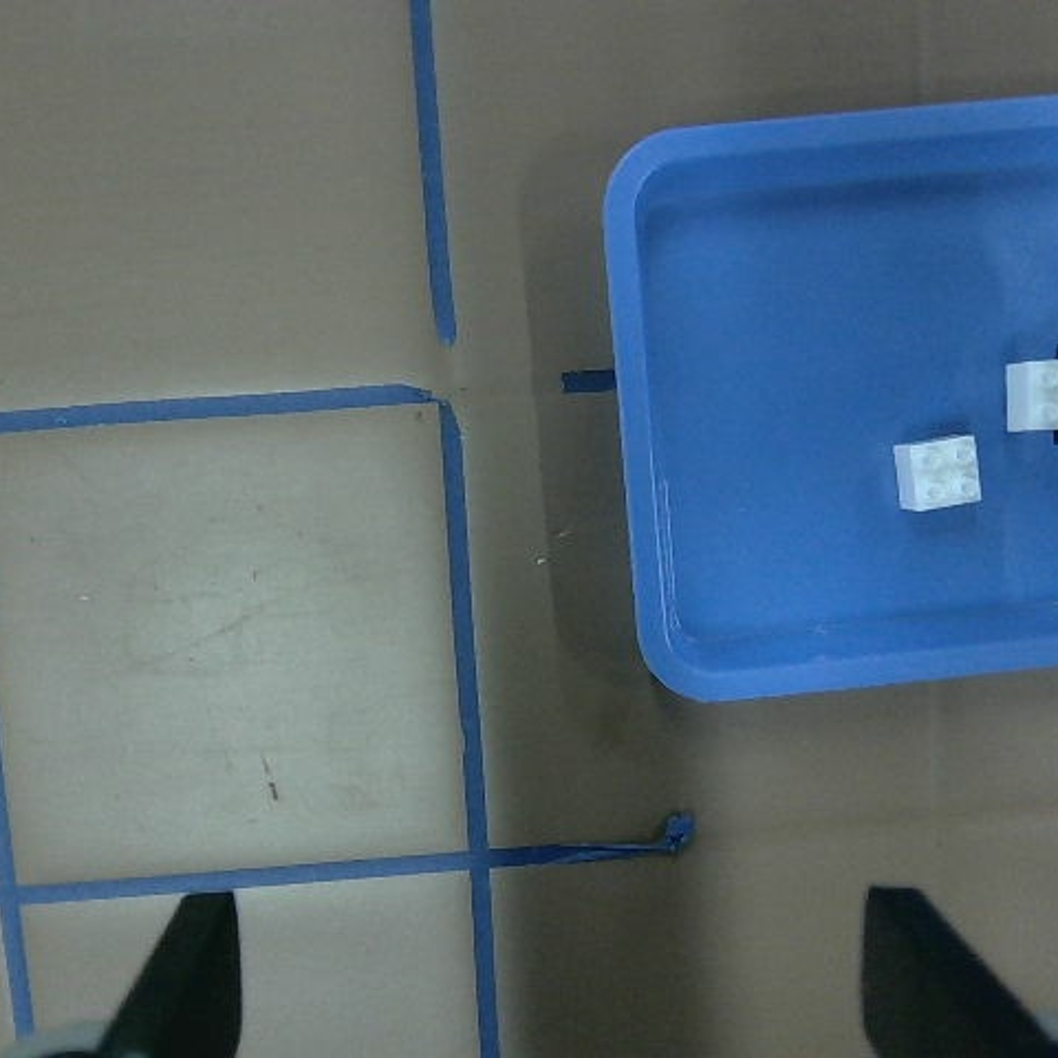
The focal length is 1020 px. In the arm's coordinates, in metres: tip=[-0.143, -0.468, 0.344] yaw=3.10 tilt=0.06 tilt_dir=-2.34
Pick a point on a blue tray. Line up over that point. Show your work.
Blue tray: at (832, 285)
Where the gripper would land: (478, 602)
Offset right in the image ≈ 0.175 m
Offset up in the image ≈ 0.153 m
Image right, in the arm's axes = (cos(yaw), sin(yaw)) = (cos(3.10), sin(3.10)) = (-0.999, 0.042)
Image up, in the arm's axes = (-sin(yaw), cos(yaw)) = (-0.042, -0.999)
Move = offset right × image right + offset up × image up = 0.175 × (-0.999, 0.042) + 0.153 × (-0.042, -0.999) = (-0.181, -0.145) m
Target = tip + move = (-0.143, -0.468) + (-0.181, -0.145) = (-0.324, -0.613) m
Distance to move = √((-0.181)² + (-0.145)²) = 0.232 m
Already lined up (within 0.02 m)? 0.232 ≥ 0.02, so no
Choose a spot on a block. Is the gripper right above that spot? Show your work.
Block: at (940, 474)
Where the gripper would land: (478, 602)
Offset right in the image ≈ 0.223 m
Offset up in the image ≈ 0.060 m
Image right, in the arm's axes = (cos(yaw), sin(yaw)) = (cos(3.10), sin(3.10)) = (-0.999, 0.042)
Image up, in the arm's axes = (-sin(yaw), cos(yaw)) = (-0.042, -0.999)
Move = offset right × image right + offset up × image up = 0.223 × (-0.999, 0.042) + 0.060 × (-0.042, -0.999) = (-0.225, -0.051) m
Target = tip + move = (-0.143, -0.468) + (-0.225, -0.051) = (-0.368, -0.519) m
Distance to move = √((-0.225)² + (-0.051)²) = 0.231 m
Lined up (within 0.02 m)? 0.231 ≥ 0.02, so no
